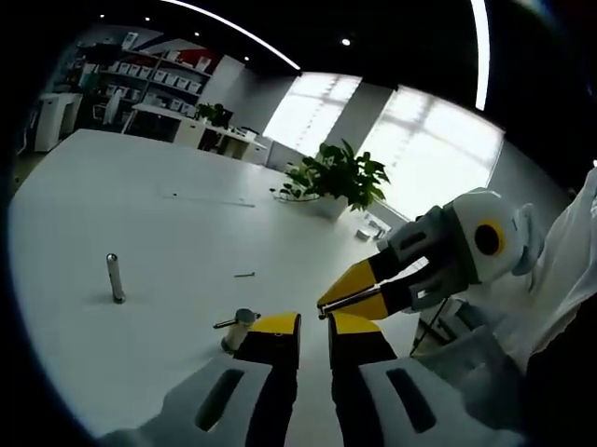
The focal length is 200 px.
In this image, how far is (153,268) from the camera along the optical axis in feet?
0.66

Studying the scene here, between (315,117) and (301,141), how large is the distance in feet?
1.67

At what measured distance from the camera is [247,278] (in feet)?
0.99

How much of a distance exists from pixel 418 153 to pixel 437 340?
2343 mm

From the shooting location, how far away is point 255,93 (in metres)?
4.31

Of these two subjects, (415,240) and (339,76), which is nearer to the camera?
(415,240)

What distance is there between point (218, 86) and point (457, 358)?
231.36 inches

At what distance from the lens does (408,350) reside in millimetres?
314

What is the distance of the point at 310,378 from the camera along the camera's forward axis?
0.625ft

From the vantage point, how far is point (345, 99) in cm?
282.3

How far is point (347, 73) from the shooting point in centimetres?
274.6

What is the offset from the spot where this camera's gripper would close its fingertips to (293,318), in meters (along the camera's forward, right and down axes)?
(-0.014, -0.014, -0.008)

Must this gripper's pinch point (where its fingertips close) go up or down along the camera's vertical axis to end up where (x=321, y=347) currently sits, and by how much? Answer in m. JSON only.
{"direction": "down", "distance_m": 0.114}

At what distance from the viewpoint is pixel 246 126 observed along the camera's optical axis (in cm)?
431.3

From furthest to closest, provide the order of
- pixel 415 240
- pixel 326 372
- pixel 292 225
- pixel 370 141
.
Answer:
pixel 370 141
pixel 292 225
pixel 326 372
pixel 415 240

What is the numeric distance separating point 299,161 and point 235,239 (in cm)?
162.6

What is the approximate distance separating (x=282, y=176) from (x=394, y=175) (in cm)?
168.0

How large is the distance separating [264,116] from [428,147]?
3571 millimetres

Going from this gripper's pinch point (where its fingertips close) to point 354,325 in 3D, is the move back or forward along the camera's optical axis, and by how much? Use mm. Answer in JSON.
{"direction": "back", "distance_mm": 25}

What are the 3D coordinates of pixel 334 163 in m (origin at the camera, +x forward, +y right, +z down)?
(0.866, 0.104, -0.293)

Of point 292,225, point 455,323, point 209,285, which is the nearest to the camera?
point 209,285

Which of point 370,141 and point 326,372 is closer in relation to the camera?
point 326,372

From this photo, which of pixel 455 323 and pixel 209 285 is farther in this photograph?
pixel 455 323

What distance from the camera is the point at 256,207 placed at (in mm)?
591

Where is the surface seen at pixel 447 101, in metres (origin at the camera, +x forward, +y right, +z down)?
(1.845, 1.895, -1.758)

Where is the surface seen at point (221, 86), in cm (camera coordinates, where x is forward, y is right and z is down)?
(377.1, -234.6, -369.3)

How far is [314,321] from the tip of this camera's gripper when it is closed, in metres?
0.20
